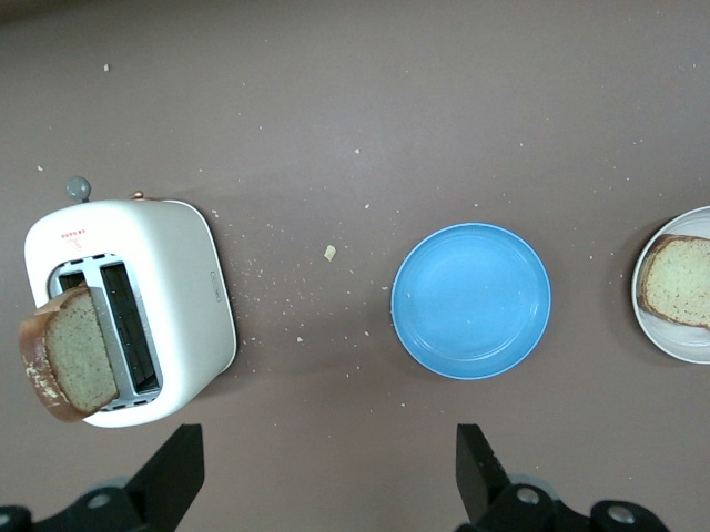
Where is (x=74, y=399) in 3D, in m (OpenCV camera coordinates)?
(-0.236, 0.107, 0.355)

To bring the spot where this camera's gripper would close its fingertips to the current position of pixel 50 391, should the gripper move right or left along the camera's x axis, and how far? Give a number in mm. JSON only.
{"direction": "left", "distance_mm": 235}

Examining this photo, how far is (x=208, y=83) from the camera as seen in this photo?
53.2 centimetres

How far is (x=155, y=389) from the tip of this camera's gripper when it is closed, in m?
0.32

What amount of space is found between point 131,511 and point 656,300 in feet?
1.98

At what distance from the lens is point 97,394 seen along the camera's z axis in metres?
0.38

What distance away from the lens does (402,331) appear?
1.790 feet

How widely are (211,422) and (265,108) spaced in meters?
0.42

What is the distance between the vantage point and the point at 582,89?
0.52m

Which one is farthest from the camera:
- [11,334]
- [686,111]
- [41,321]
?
[11,334]

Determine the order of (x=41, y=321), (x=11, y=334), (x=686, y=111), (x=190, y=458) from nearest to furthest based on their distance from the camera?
(x=190, y=458)
(x=41, y=321)
(x=686, y=111)
(x=11, y=334)

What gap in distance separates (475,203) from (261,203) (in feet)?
0.89

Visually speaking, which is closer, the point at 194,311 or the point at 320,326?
the point at 194,311

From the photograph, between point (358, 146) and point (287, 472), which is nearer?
point (358, 146)

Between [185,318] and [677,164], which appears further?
[677,164]

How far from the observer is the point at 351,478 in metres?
0.59

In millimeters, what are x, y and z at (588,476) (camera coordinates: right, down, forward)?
(312, 279, 579)

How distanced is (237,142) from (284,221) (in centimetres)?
11.4

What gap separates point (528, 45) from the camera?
517 millimetres

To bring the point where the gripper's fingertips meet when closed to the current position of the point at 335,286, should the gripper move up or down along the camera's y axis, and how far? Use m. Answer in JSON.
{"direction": "up", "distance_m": 0.042}

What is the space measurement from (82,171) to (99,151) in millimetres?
34

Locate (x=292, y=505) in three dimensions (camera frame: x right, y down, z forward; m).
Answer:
(-0.093, 0.330, 0.598)

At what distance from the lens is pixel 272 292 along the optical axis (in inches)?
22.12

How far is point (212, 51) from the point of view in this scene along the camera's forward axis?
527 millimetres

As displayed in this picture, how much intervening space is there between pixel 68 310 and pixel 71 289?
0.04 m

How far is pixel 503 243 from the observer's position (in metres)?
0.53

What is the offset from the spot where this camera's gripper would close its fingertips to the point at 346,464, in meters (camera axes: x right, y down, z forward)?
(-0.006, 0.205, 0.424)
